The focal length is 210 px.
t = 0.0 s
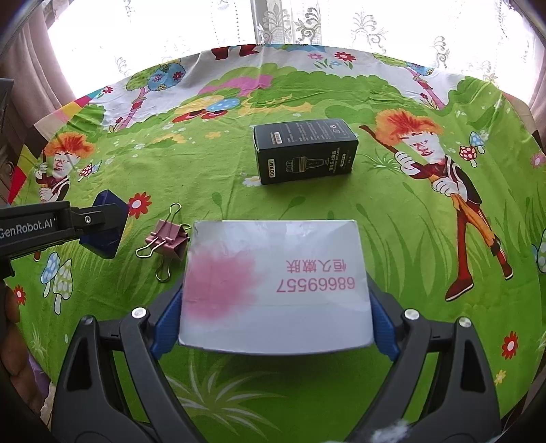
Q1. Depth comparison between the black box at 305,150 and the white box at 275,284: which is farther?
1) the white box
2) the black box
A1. 2

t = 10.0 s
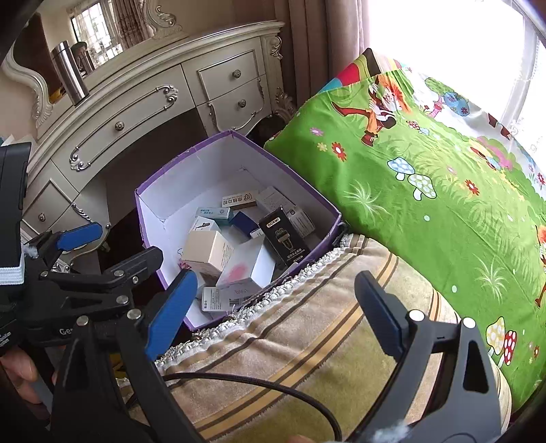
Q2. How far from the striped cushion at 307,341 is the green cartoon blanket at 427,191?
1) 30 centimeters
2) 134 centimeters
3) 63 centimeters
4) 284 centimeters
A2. 1

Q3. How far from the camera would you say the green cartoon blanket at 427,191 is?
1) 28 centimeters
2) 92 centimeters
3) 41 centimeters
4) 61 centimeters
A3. 1

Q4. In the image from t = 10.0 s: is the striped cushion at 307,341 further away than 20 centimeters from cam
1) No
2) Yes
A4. 1

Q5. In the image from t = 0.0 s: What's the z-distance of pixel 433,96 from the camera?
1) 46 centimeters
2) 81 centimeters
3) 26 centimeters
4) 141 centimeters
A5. 3

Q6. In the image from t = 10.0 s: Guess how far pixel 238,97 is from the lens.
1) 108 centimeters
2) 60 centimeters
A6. 2

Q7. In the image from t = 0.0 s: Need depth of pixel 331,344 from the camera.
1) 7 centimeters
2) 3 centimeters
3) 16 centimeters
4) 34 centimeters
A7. 1

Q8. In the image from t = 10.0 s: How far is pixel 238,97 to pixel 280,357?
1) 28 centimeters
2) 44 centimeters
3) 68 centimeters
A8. 3

